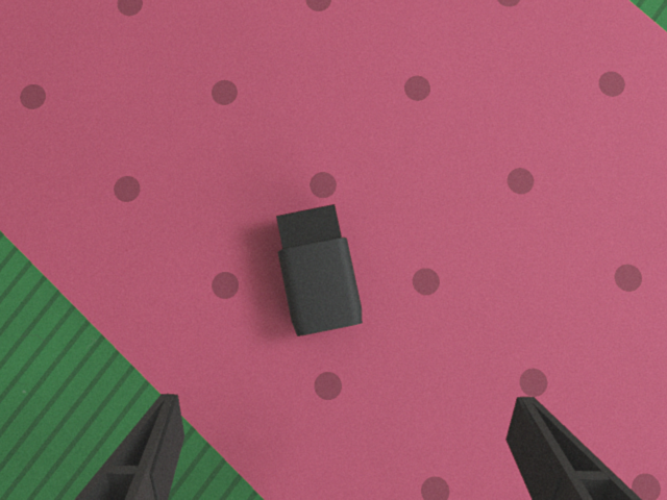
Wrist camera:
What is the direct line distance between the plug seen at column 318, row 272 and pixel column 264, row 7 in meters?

Close to 0.119 meters.

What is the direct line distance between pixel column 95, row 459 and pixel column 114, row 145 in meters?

Close to 0.128 meters.

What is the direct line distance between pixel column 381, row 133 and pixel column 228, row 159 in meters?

Close to 0.065 meters.

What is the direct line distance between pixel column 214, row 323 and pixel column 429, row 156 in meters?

Close to 0.113 meters.

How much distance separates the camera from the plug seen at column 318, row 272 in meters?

Roughly 0.190 meters from the viewpoint.

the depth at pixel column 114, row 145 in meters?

Estimated at 0.206 meters.

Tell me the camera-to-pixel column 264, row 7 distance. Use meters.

Maybe 0.216 meters.

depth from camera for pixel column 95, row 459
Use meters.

About 0.193 meters from the camera.

